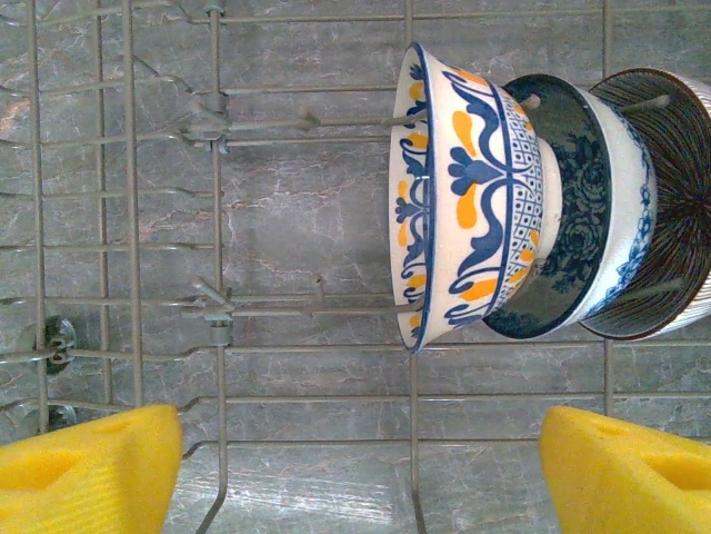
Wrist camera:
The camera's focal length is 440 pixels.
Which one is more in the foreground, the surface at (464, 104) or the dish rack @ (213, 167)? The surface at (464, 104) is closer.
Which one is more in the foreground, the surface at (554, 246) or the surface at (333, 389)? The surface at (554, 246) is closer.
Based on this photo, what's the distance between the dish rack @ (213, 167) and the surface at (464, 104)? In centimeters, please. ~18.6 centimeters
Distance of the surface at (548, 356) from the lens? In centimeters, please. Around 27.4 centimeters.
